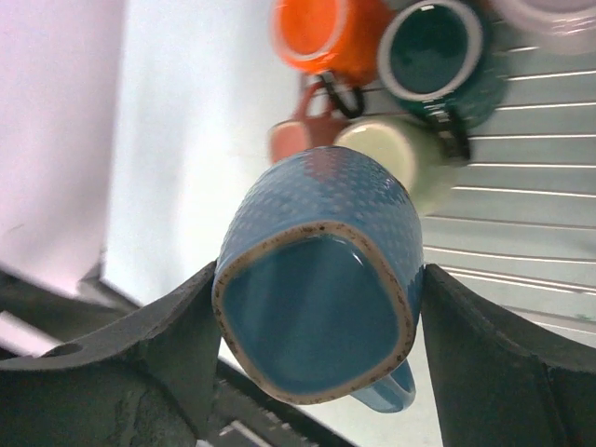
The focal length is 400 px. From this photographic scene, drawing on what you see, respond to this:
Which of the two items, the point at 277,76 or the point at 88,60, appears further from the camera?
the point at 88,60

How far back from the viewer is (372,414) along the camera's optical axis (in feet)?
1.542

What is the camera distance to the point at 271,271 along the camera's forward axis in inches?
4.26

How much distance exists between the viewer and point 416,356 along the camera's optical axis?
430 millimetres

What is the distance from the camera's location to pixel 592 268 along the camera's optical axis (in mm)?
326

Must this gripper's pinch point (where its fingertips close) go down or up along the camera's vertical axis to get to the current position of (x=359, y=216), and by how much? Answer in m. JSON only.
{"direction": "up", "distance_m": 0.019}

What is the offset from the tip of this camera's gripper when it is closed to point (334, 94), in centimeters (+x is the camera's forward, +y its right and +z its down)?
(19.7, 2.2, -12.9)

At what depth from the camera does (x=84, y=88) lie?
0.745m

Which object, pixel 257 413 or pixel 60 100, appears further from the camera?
pixel 60 100

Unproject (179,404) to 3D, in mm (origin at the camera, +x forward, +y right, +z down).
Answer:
(96, -27, 42)

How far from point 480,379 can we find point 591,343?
13.23 inches

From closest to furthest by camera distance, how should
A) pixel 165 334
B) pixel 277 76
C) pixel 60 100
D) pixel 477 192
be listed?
pixel 165 334 → pixel 477 192 → pixel 277 76 → pixel 60 100

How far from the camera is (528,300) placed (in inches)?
14.12

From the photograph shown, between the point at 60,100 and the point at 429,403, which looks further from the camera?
the point at 60,100

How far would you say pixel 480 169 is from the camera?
37.4 cm

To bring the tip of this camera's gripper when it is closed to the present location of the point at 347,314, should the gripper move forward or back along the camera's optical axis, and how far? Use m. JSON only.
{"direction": "back", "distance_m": 0.040}

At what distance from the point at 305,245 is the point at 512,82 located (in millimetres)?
341

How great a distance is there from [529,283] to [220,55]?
0.481 m

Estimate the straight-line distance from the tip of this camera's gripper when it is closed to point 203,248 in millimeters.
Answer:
496

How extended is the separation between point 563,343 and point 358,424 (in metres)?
0.466

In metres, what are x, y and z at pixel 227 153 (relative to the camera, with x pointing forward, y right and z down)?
(0.572, -0.097, -0.099)

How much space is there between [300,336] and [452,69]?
227 mm

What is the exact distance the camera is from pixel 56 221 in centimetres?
77.9

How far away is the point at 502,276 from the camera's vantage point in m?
0.370

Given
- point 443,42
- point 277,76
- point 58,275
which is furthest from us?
point 58,275

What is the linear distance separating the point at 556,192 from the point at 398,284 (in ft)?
1.022

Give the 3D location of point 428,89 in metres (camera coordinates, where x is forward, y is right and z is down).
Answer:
(0.272, 0.091, -0.093)
